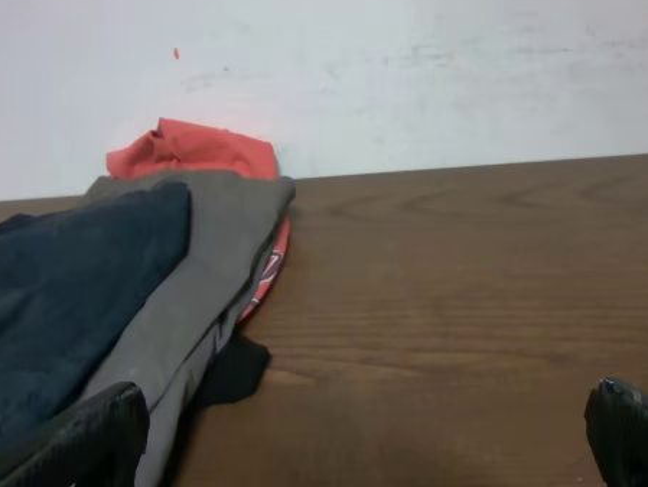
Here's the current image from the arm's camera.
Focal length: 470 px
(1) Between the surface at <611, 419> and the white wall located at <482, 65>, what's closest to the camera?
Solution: The surface at <611, 419>
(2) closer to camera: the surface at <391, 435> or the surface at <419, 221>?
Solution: The surface at <391, 435>
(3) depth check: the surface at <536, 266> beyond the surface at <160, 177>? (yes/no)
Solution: No
